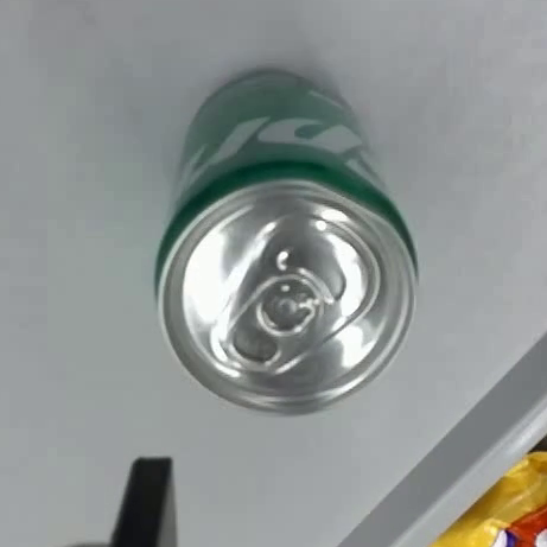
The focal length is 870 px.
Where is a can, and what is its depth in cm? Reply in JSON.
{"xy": [287, 255], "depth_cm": 17.5}
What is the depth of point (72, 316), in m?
0.296
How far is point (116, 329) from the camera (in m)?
0.298
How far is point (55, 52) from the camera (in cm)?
25.4
